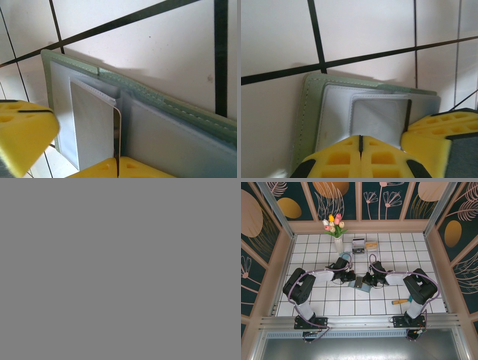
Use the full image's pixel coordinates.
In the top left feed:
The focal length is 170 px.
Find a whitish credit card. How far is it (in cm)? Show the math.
Pixel: (118, 128)
Edges: (117, 109), (117, 176)
Size in the image = 176 - 109 = 67 px
True size: about 3.1 cm
Distance = focal length * true size / size in the image = 170 * 3.1 / 67 = 7.9 cm
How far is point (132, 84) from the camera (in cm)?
8.4
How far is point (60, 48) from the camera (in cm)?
12.3
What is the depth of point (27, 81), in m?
0.186
